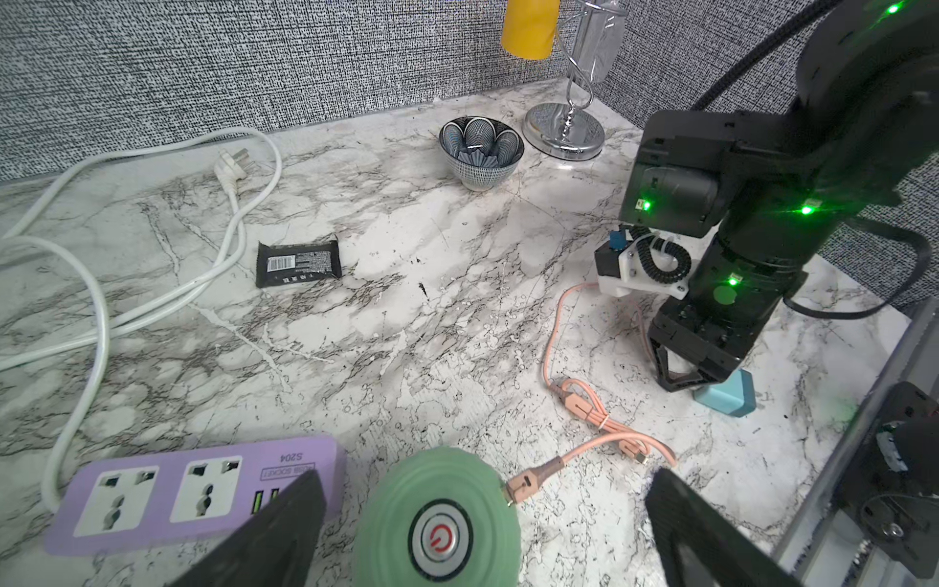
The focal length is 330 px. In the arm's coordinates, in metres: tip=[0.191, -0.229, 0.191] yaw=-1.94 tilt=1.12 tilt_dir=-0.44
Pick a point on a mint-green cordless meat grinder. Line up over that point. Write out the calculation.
Mint-green cordless meat grinder: at (437, 523)
Going straight down, the gripper lands at: (457, 513)
Error right in the picture ≈ -0.009 m
Error up in the picture ≈ -0.004 m
Picture right, in the arm's axes = (cos(yaw), sin(yaw)) = (cos(-1.94), sin(-1.94)) = (-0.361, -0.933)
Picture up, in the arm's axes = (-sin(yaw), cos(yaw)) = (0.933, -0.361)
Move = error right × picture right + error up × picture up = -0.009 × (-0.361, -0.933) + (-0.004) × (0.933, -0.361) = (0.000, 0.010) m
Target = tip + move = (0.191, -0.229) + (0.000, 0.010) = (0.191, -0.219) m
Distance to move = √(0.000² + 0.010²) = 0.010 m
Lined up before moving (within 0.02 m)? 0.010 < 0.02, so yes
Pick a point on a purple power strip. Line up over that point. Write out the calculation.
Purple power strip: at (167, 498)
Going straight down, the gripper lands at: (457, 513)
Error right in the picture ≈ -0.174 m
Error up in the picture ≈ 0.014 m
Picture right, in the arm's axes = (cos(yaw), sin(yaw)) = (cos(-1.94), sin(-1.94)) = (-0.361, -0.933)
Picture up, in the arm's axes = (-sin(yaw), cos(yaw)) = (0.933, -0.361)
Move = error right × picture right + error up × picture up = -0.174 × (-0.361, -0.933) + 0.014 × (0.933, -0.361) = (0.076, 0.157) m
Target = tip + move = (0.191, -0.229) + (0.076, 0.157) = (0.267, -0.072) m
Distance to move = √(0.076² + 0.157²) = 0.174 m
Lined up before moving (within 0.02 m)? 0.174 ≥ 0.02, so no
